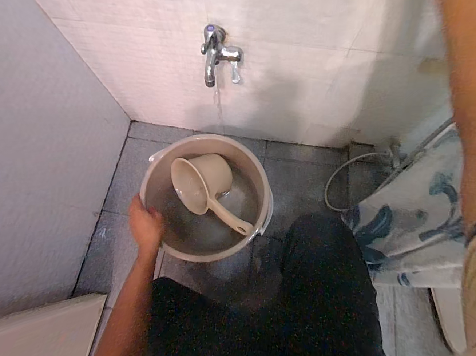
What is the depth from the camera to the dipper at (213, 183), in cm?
57.7
